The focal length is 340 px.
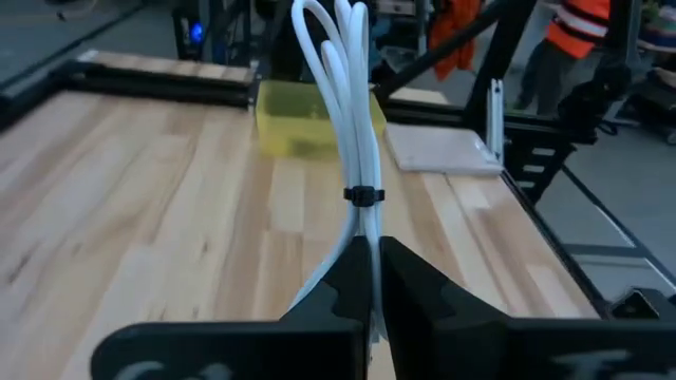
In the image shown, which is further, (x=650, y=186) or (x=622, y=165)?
(x=622, y=165)

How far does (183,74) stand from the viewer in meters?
0.645

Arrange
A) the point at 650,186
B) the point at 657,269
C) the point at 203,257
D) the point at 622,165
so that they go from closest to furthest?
the point at 203,257 → the point at 657,269 → the point at 650,186 → the point at 622,165

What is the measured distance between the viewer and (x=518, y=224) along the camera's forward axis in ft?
1.522

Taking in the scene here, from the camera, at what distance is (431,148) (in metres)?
0.566

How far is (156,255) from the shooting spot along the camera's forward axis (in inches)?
13.19

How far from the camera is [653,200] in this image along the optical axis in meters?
2.210

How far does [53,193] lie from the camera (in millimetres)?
376

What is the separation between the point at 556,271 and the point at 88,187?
558mm

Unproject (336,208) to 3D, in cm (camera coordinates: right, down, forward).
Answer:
(-0.6, 1.9, 43.1)

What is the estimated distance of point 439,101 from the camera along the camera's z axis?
72.1 centimetres

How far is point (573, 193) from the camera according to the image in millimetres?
2173

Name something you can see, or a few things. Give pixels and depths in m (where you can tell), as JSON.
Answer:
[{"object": "white cable", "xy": [354, 127]}, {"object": "yellow tray", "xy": [301, 132], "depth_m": 0.477}]

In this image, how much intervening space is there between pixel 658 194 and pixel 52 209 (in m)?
3.095

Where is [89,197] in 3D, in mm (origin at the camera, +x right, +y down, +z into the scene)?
(-283, 5, 380)

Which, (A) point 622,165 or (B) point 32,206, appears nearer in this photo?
(B) point 32,206

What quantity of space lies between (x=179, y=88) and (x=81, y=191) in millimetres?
272

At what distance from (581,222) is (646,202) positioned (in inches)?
24.83
